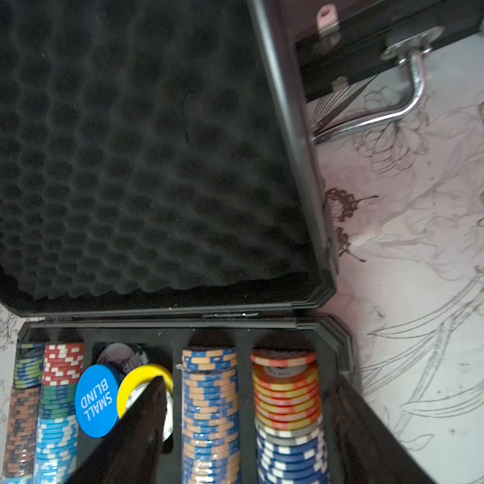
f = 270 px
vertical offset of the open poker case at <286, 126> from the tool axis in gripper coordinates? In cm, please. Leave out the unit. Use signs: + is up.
7.6
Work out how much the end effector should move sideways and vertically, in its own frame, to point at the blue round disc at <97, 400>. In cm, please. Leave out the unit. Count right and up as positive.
(-12.2, -11.8)
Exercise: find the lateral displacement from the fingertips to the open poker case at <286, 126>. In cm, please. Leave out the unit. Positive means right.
1.5
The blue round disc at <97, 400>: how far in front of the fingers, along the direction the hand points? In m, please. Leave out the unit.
0.077
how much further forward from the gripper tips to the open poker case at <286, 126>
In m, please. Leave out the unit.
0.057
